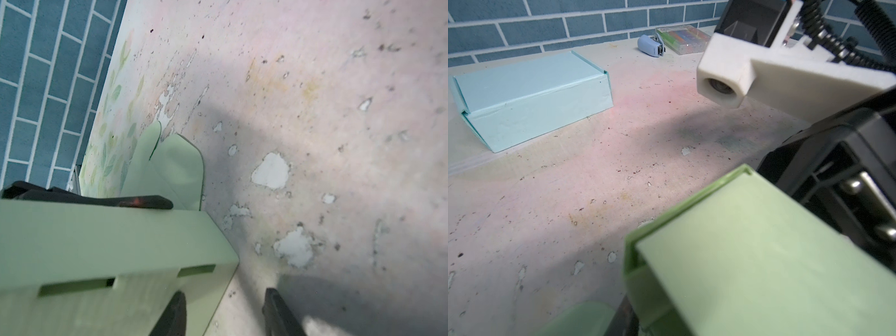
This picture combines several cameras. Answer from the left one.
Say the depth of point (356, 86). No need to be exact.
about 0.09 metres
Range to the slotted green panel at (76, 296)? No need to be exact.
about 0.07 metres
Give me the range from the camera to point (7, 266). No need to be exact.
about 0.06 metres
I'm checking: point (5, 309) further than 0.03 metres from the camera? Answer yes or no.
yes
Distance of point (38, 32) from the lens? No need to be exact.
about 0.43 metres
